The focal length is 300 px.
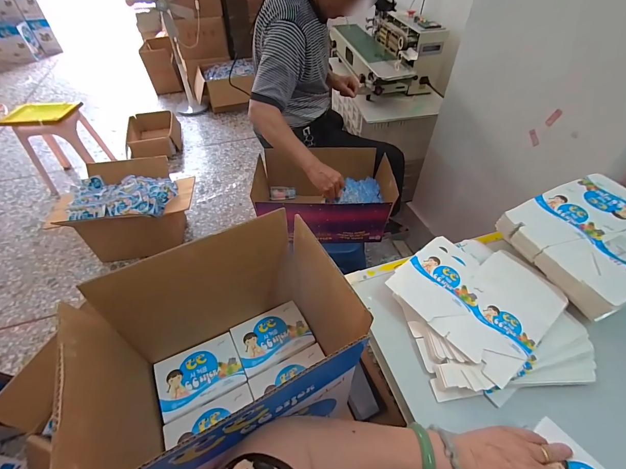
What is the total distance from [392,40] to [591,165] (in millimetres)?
967

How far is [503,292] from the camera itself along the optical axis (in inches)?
22.67

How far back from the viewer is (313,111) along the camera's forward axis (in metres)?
1.106

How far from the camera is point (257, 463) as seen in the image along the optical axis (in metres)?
0.268

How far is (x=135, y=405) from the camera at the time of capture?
452 millimetres

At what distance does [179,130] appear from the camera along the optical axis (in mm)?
2283

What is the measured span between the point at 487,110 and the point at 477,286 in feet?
2.431

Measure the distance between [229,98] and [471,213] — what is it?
7.089ft

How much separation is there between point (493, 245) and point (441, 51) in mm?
951

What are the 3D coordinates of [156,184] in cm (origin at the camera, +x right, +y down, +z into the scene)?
(-74.7, -23.9, 140.7)

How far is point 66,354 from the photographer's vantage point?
32.4 cm

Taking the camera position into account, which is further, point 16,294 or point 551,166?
point 16,294

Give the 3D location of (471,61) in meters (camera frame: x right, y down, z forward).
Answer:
(0.553, -0.607, 1.023)

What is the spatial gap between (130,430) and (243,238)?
29.7 centimetres

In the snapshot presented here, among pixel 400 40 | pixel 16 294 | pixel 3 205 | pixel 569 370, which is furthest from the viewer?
pixel 3 205

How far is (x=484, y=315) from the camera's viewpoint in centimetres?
54.6

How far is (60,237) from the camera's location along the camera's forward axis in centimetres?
167.1

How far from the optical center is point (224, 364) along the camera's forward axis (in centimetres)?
56.1

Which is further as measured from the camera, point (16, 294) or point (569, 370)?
point (16, 294)

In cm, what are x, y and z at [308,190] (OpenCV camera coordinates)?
(-2.1, -18.0, 119.6)

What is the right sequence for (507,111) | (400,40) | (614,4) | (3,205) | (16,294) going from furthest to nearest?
(3,205) > (16,294) > (400,40) > (507,111) > (614,4)

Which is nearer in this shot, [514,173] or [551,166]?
[551,166]

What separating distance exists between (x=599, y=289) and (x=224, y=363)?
678mm
